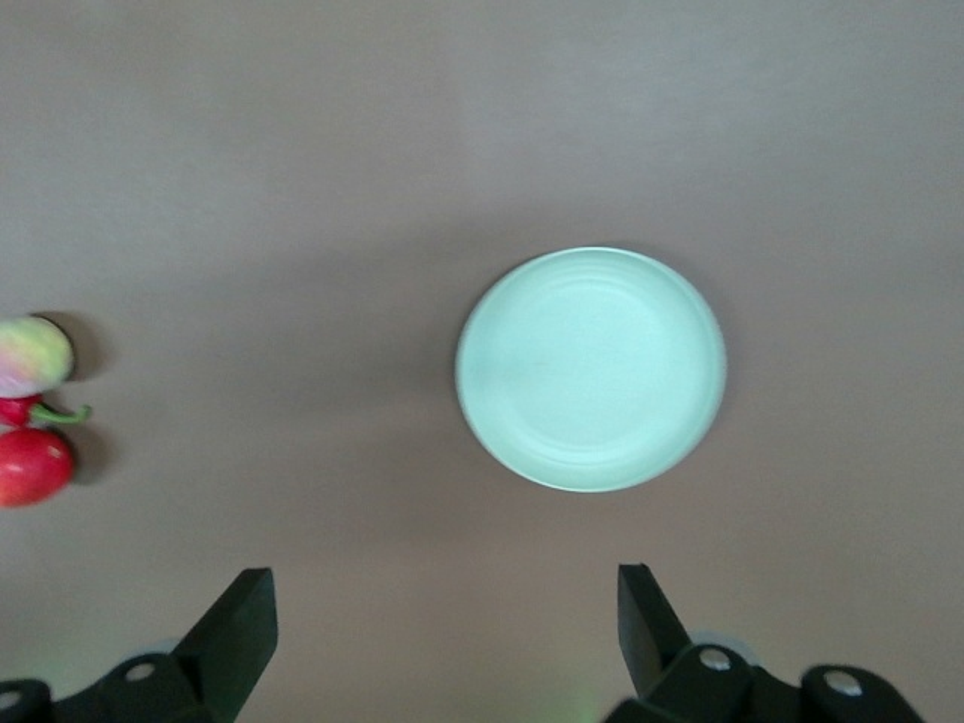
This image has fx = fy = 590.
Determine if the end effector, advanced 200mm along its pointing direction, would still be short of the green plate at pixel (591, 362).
yes

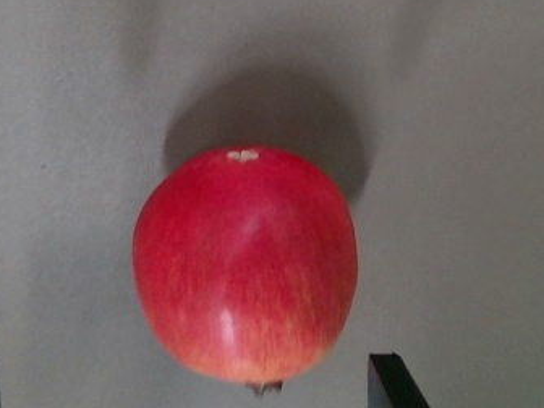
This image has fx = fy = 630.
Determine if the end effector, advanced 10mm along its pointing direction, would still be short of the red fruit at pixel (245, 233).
yes

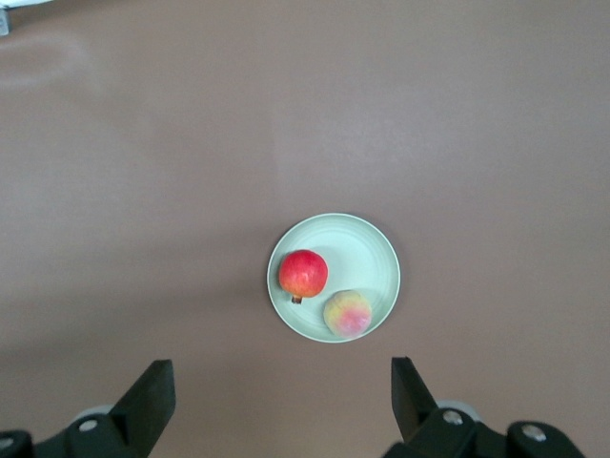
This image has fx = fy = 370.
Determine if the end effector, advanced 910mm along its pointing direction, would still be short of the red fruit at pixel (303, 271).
no

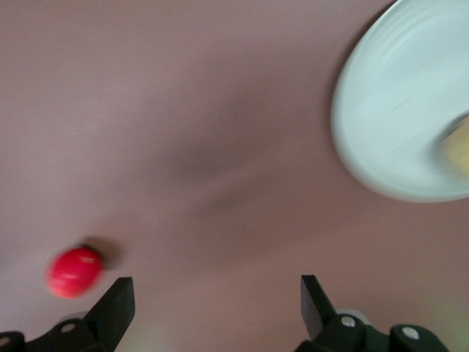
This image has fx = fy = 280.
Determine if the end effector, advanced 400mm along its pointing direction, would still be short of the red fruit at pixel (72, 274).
no

